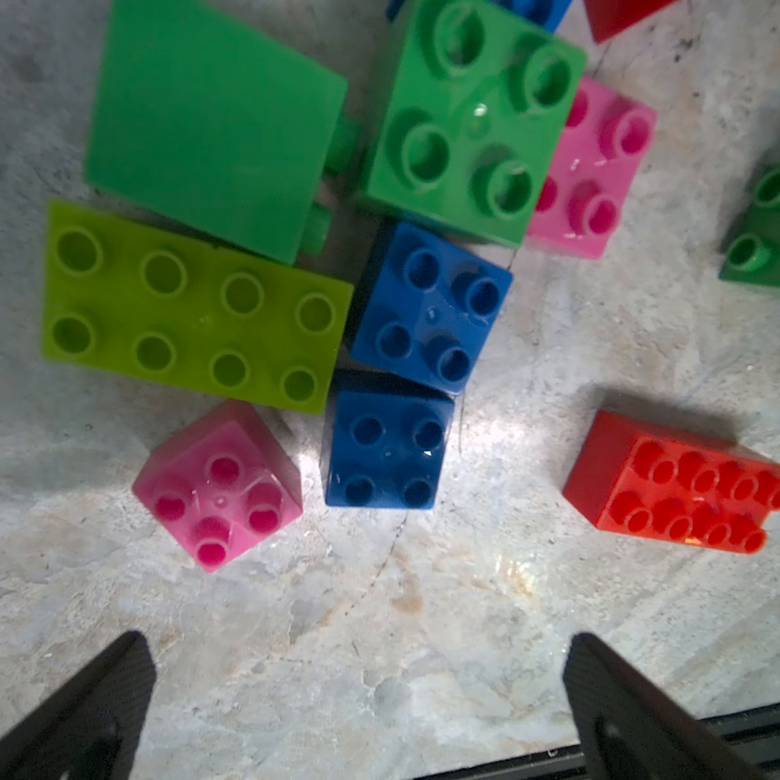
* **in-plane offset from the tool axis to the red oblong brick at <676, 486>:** 10.3 cm right, 0.0 cm up.
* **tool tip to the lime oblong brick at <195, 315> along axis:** 3.1 cm.
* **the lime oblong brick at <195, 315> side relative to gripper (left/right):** Left.
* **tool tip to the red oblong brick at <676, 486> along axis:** 5.2 cm.
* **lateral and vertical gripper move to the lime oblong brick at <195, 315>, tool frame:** 3.6 cm left, 6.0 cm up.
